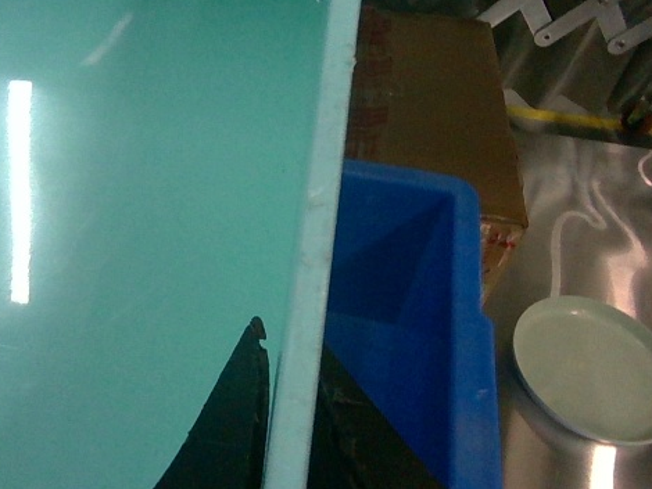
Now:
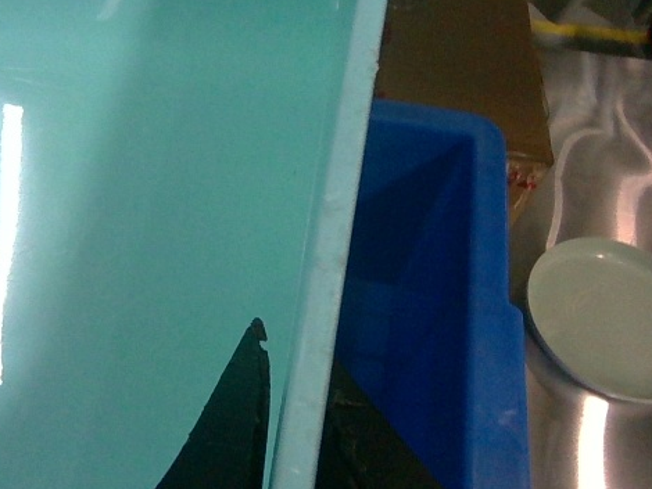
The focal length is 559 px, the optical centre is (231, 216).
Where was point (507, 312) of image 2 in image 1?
[476, 324]
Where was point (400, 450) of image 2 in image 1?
on the gripper
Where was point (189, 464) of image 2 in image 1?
on the gripper
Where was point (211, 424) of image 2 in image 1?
on the gripper
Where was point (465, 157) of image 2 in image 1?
[445, 212]
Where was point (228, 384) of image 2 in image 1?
on the gripper
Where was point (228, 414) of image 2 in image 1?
on the gripper
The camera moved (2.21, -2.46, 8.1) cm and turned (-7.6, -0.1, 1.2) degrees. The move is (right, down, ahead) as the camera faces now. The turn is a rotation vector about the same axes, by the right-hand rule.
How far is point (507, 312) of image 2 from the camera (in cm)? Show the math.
In image 1: (476, 324)
Lens distortion: small
Without the rotation = (476, 324) rotated by (7.6, 0.1, -1.2) degrees = (475, 244)
Disparity in y = 244 − 312 = -68 px
Pixels from centre = 244 − 216 = 28 px
Depth = (focal length × move down − pixels from centre × move ahead) ÷ disparity = (559 × (-2.46) − 28 × 8.1) ÷ (-68) = (-1375.14 − 226.8) ÷ (-68) = -1601.94 ÷ (-68) = 23.6 cm
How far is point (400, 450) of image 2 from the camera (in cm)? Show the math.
In image 1: it moves with the camera, so can't triangulate
Depth by eye ≈ 7.0 cm
